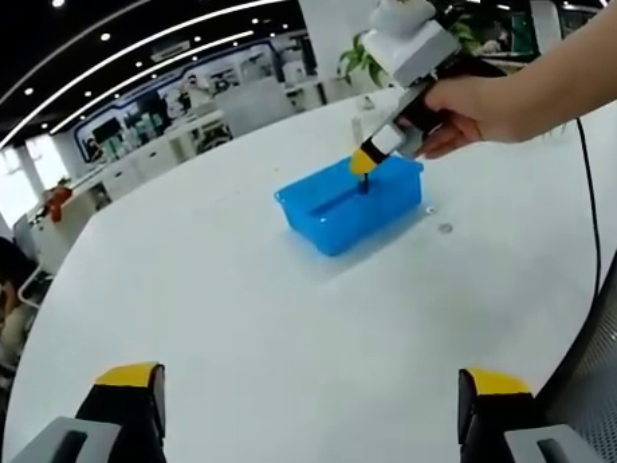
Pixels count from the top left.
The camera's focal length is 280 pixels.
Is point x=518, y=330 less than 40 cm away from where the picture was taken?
Yes

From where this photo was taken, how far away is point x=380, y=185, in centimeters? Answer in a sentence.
Point x=380, y=185 sits 42.5 cm from the camera.

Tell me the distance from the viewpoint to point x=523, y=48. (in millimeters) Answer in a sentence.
The estimated depth of point x=523, y=48 from the camera is 1085 mm.

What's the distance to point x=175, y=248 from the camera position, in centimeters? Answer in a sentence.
The distance from the camera to point x=175, y=248 is 45.2 cm.

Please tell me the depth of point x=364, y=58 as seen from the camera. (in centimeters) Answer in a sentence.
The z-distance from the camera to point x=364, y=58 is 65.4 cm.

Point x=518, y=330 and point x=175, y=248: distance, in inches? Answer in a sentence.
The vector from point x=518, y=330 to point x=175, y=248 has a length of 19.3 in.

